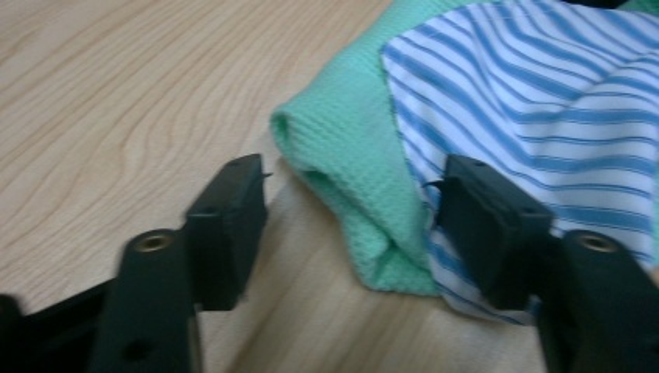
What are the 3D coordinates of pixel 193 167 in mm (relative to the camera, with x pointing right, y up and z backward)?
(-46, 7, -114)

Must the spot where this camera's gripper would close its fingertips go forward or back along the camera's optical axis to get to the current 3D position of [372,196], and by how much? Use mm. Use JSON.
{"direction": "back", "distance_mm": 26}

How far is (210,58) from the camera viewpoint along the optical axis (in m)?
0.136

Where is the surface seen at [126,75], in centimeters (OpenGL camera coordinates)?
(-7.9, 4.3, -13.0)

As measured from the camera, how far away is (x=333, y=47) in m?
0.142

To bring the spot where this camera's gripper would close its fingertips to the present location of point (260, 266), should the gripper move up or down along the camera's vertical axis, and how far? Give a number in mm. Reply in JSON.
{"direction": "down", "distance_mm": 22}

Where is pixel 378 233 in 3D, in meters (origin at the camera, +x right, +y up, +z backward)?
(0.012, -0.012, -0.086)

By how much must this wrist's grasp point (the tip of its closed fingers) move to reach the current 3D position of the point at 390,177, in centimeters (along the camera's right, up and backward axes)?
(0.6, 0.4, 2.3)

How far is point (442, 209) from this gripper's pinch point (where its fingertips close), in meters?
0.030

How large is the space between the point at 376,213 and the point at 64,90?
125 millimetres

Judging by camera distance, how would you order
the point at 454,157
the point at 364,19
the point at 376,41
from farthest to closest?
1. the point at 364,19
2. the point at 376,41
3. the point at 454,157

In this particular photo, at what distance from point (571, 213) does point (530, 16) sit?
8.4cm

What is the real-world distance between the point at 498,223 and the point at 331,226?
0.170 ft

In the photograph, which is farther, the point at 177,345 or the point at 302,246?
the point at 302,246

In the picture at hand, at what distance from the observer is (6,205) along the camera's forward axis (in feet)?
0.342

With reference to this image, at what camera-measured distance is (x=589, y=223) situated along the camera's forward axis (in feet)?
0.282

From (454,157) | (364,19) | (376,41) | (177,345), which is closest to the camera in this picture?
(177,345)

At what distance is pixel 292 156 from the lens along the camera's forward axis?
92mm

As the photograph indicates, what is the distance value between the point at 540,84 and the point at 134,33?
159 millimetres

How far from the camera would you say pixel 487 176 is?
0.078m

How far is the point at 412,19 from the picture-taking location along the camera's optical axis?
0.118 meters

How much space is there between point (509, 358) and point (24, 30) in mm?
212

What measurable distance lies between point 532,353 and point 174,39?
169 mm

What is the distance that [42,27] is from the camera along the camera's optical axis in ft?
0.455

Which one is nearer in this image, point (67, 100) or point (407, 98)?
point (407, 98)

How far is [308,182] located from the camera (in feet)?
0.297

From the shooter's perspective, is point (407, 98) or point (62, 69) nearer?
point (407, 98)
